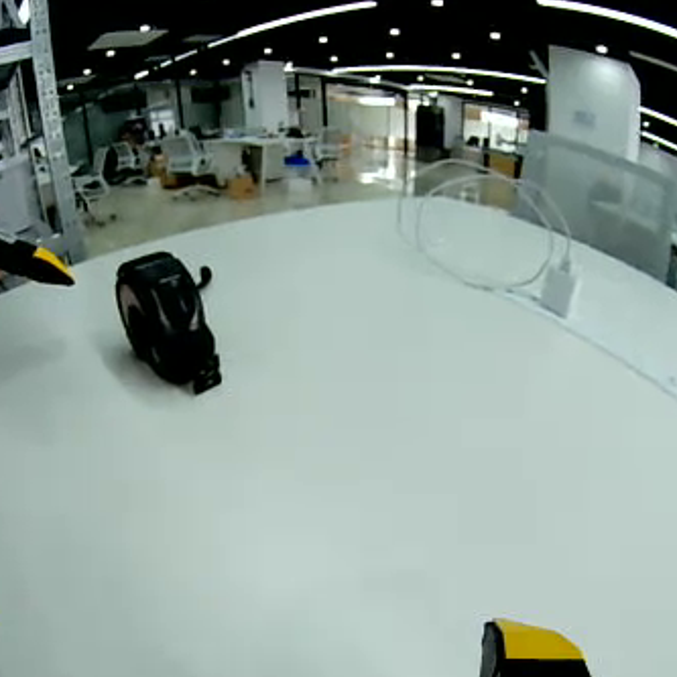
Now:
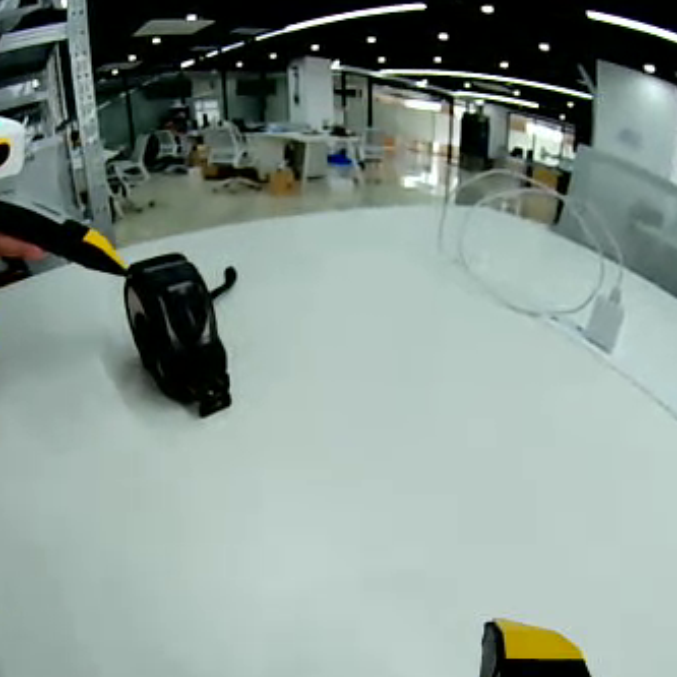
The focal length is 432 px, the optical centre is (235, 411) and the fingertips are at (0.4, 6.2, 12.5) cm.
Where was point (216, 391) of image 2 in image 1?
[207, 371]
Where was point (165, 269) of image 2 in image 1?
[155, 265]
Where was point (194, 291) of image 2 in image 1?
[183, 283]
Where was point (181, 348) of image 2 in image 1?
[174, 333]
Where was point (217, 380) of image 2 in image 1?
[207, 361]
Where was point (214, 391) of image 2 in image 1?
[205, 371]
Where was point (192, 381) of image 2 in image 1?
[184, 363]
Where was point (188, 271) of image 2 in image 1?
[175, 266]
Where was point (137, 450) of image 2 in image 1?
[132, 436]
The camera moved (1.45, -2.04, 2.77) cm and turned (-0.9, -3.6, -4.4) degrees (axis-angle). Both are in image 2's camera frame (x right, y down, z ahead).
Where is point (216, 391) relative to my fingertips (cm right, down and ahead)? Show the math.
In image 1: (207, 371)
Lens distortion: small
With the camera's turn undone = (207, 371) rotated by (0.9, 3.6, 4.4) degrees = (238, 363)
Disparity in y = 363 - 391 = -28 px
Pixels from centre = 363 - 411 = -48 px
Depth = (focal length * move down - pixels from centre * move ahead) / disparity = (432 * (-2.04) - (-48) * 2.77) / (-28) = (-881.28 - (-132.96)) / (-28) = -748.32 / (-28) = 26.7 cm
Right of the camera = (x - centre x) * depth / focal length = (216 - 235) * 26.7 / 432 = -1.2 cm
Down from the camera = (y - centre y) * depth / focal length = (391 - 411) * 26.7 / 432 = -1.2 cm
Offset = (right, down, depth) - fingertips = (-1.2, -1.2, 26.7) - (0.4, 6.2, 12.5) = (-1.6, -7.4, 14.2) cm
If I closed now, would that point be between the fingertips? no
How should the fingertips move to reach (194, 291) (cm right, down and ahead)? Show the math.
In image 1: (183, 283)
Lens distortion: small
With the camera's turn undone = (183, 283) rotated by (0.9, 3.6, 4.4) degrees = (220, 274)
Disparity in x = 220 - 194 = 26 px
Pixels from centre = 220 - 235 = -15 px
Depth = (focal length * move right - pixels from centre * move ahead) / disparity = (432 * 1.45 - (-15) * 2.77) / 26 = (626.4 - (-41.55)) / 26 = 667.95 / 26 = 25.7 cm
Right of the camera ≈ -2.5 cm
Down from the camera ≈ -7.3 cm
Offset = (right, down, depth) - fingertips = (-2.5, -7.3, 25.7) - (0.4, 6.2, 12.5) = (-2.9, -13.5, 13.2) cm
If I closed now, would that point be between the fingertips? no
